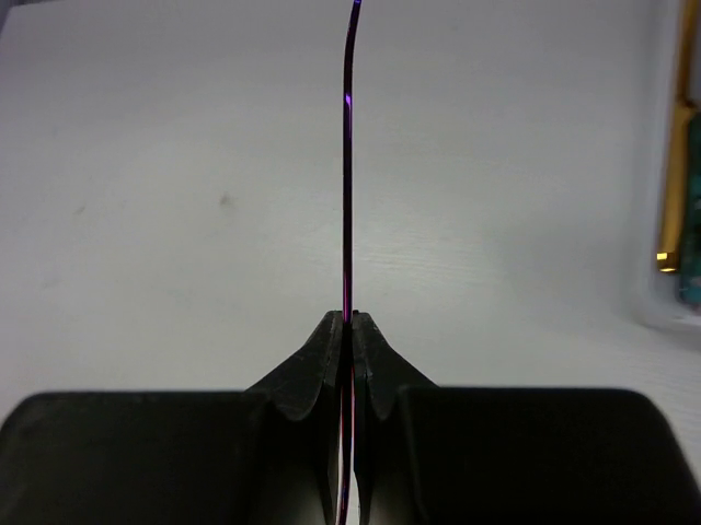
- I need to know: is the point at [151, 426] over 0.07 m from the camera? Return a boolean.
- False
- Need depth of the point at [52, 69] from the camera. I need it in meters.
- 0.542 m
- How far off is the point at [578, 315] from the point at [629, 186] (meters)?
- 0.089 m
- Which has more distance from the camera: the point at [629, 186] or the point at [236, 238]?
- The point at [236, 238]
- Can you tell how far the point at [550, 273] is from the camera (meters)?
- 0.278 m
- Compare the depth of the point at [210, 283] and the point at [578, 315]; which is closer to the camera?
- The point at [578, 315]
